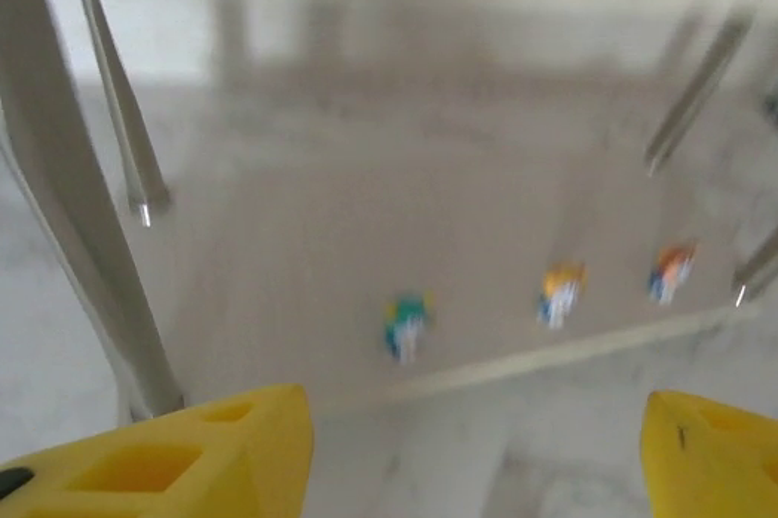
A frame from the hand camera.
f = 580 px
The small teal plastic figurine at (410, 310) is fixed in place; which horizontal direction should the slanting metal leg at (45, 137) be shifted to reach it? right
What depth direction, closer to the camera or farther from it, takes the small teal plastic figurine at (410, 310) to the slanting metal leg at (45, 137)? closer
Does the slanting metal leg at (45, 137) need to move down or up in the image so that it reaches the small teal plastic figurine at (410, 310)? down
